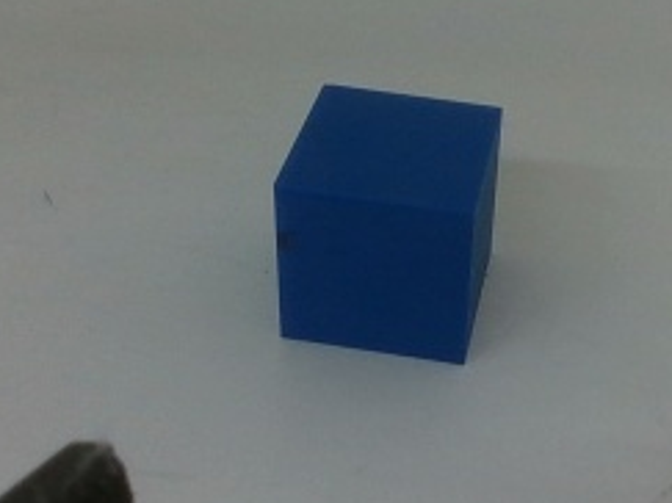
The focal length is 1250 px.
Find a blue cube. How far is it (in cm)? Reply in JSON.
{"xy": [380, 219], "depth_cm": 30.0}
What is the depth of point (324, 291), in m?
0.317
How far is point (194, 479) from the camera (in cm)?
28.8
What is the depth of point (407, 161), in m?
0.311
